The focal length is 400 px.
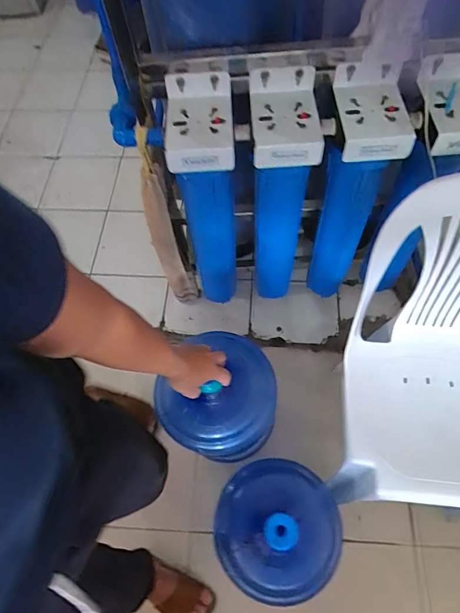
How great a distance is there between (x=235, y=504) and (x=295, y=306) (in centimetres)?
70.5

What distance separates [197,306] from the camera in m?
1.356

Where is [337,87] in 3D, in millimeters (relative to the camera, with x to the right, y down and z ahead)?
(185, -376, 694)

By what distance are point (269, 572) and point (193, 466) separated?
1.426ft

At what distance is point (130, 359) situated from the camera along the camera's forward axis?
49.1 cm

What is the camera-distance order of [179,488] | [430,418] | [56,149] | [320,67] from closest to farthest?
[320,67] → [430,418] → [179,488] → [56,149]

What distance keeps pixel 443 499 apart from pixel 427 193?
1.854 feet

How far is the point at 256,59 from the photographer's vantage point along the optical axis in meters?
0.666

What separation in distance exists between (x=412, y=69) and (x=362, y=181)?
0.193 metres

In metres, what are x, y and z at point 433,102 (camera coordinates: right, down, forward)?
(0.359, -0.360, 0.710)

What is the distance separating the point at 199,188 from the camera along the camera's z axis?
76.8 cm

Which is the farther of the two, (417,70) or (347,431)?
(347,431)

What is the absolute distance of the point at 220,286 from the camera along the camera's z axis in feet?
3.654

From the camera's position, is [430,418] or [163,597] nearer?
[430,418]

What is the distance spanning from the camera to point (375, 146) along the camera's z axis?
0.668 meters

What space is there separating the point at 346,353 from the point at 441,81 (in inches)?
21.50

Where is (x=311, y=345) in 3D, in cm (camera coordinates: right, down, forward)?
(26.5, 12.7, 131.2)

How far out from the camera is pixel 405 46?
63.4 cm

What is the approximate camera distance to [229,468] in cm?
113.7

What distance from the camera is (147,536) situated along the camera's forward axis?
1.126 meters

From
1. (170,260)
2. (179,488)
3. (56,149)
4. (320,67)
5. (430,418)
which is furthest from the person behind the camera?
(56,149)

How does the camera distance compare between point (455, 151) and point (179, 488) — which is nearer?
point (455, 151)

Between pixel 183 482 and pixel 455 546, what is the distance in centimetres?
74.1
